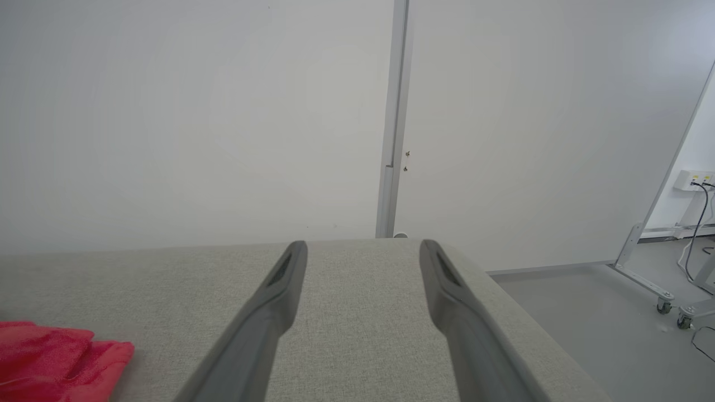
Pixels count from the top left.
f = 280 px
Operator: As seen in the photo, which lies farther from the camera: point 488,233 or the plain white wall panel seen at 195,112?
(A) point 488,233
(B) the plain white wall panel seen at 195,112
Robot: A
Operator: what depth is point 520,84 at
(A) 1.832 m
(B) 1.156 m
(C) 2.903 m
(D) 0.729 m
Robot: D
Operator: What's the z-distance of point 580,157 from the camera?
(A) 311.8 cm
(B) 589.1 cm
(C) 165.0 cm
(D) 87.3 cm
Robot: D
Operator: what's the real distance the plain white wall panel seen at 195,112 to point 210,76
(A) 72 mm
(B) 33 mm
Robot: A
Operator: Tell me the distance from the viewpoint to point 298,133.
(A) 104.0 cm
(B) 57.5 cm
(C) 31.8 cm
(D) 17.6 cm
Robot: B
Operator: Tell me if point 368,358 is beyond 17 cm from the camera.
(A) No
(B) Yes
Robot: B
